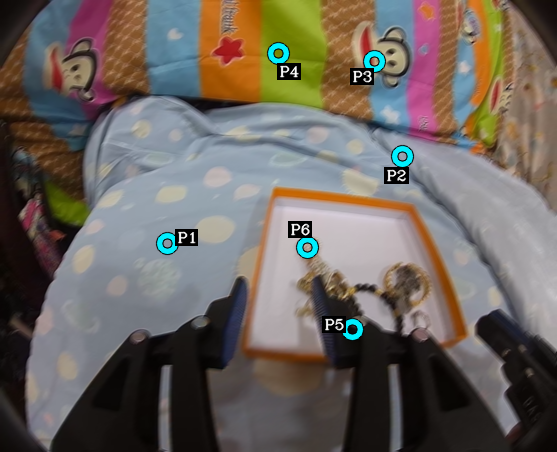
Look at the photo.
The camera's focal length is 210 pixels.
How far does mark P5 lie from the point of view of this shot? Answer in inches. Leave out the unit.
2.9
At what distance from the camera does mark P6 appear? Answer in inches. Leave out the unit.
9.2
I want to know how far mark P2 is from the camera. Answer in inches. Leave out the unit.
16.6
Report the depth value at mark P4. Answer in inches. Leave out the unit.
14.1
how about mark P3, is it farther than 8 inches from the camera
Yes
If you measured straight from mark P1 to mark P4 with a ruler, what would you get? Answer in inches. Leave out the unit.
17.4
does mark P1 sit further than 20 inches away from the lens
No
